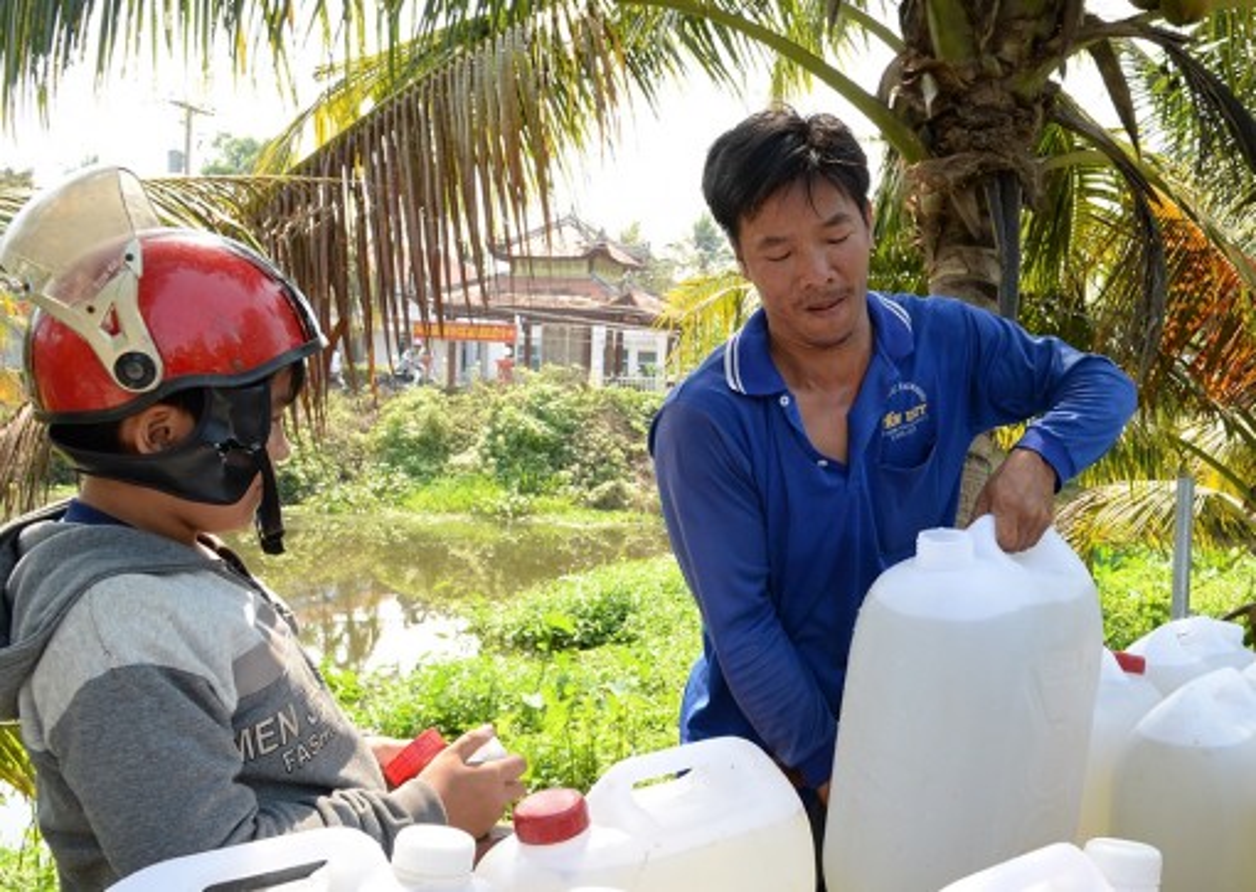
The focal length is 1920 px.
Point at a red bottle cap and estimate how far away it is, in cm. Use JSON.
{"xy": [550, 816], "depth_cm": 168.5}
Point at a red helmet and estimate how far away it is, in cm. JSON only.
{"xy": [166, 326], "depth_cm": 184.5}
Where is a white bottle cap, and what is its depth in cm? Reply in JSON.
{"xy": [432, 853], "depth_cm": 153.6}
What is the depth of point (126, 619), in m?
1.71
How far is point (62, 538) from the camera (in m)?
1.81
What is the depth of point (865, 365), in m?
2.26
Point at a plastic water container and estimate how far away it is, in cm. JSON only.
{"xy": [1111, 735], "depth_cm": 204.2}
